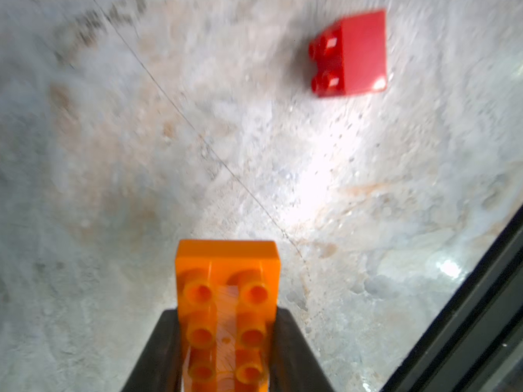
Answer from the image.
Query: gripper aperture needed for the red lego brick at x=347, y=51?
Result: ~0.034 metres
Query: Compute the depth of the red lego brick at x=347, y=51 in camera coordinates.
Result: ~0.113 metres
